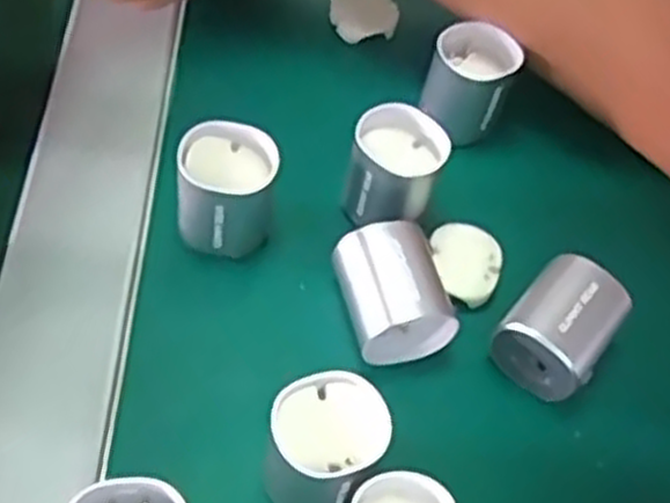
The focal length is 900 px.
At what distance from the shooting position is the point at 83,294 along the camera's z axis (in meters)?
0.283

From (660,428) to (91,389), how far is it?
174mm

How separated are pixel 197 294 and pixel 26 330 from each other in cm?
5.3

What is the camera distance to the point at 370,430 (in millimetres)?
235

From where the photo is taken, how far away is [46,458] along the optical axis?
25.6 centimetres

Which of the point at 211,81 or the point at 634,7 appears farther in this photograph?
the point at 211,81

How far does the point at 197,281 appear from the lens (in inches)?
11.53

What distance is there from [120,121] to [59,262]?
0.209 feet

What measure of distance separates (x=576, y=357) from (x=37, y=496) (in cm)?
16.0

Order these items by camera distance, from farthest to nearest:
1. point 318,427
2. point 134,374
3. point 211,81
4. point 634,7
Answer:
point 211,81 > point 634,7 > point 134,374 > point 318,427

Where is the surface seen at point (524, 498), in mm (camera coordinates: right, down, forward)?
(55, 72, 264)

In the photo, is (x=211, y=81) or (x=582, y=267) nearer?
(x=582, y=267)

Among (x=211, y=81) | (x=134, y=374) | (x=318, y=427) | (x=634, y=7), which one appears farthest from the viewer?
(x=211, y=81)

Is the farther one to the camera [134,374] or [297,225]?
[297,225]

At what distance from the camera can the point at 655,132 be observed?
0.319m

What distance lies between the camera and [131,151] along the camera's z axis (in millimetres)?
318

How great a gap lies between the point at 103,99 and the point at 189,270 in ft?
0.264

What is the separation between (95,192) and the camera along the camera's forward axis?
1.001ft

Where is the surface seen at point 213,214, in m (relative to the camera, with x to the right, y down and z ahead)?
(-0.038, -0.011, 0.280)

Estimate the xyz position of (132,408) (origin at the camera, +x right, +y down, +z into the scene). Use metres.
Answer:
(-0.060, 0.046, 0.267)

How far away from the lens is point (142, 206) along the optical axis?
0.305m

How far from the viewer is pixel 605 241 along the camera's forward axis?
0.314 meters

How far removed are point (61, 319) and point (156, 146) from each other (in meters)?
0.075
